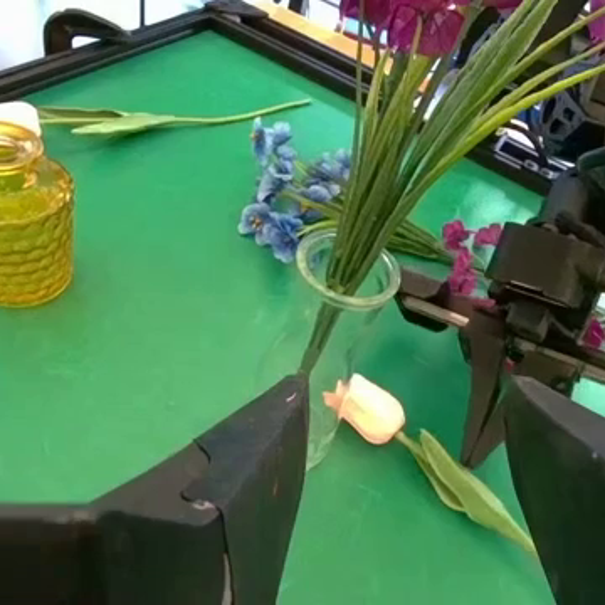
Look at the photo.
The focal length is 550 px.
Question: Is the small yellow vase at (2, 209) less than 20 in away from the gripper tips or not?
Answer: yes

